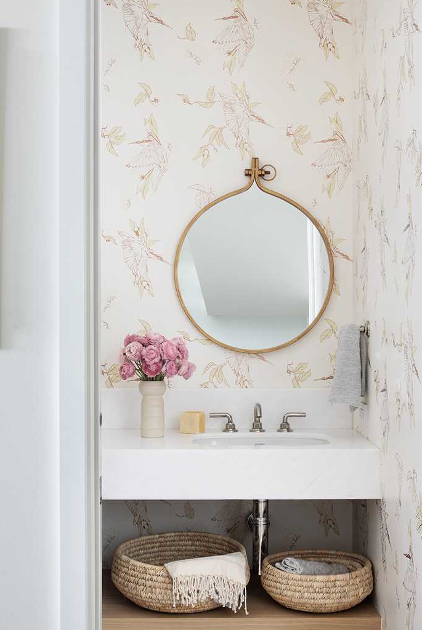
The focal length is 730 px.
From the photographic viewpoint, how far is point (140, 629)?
91.8 inches

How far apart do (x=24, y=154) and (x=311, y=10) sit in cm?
196

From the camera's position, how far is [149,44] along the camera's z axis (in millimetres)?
2981

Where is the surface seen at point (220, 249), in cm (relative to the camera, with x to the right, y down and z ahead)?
(4, -27, 297)

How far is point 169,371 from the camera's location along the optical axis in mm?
2665

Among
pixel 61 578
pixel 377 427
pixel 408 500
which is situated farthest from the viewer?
pixel 377 427

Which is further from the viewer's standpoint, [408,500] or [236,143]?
[236,143]

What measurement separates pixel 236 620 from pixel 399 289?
3.92ft

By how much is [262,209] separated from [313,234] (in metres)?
0.23

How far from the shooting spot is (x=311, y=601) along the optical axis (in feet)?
7.67

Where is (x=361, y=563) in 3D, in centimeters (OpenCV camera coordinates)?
(54, 89, 257)

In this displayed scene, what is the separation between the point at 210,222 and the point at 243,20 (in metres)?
0.83

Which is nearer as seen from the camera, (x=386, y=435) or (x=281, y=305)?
(x=386, y=435)

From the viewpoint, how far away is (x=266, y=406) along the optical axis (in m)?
2.92

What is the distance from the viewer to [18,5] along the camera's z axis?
144cm

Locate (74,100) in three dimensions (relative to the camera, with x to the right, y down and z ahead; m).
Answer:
(-0.27, -0.42, 1.42)

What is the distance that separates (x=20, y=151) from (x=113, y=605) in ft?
5.48

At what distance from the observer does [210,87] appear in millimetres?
2977

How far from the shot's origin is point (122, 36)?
117 inches

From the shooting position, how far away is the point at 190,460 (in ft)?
7.82

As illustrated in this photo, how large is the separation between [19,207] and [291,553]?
71.2 inches

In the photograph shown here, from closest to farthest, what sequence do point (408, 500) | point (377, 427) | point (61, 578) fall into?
1. point (61, 578)
2. point (408, 500)
3. point (377, 427)

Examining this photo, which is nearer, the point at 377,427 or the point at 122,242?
the point at 377,427
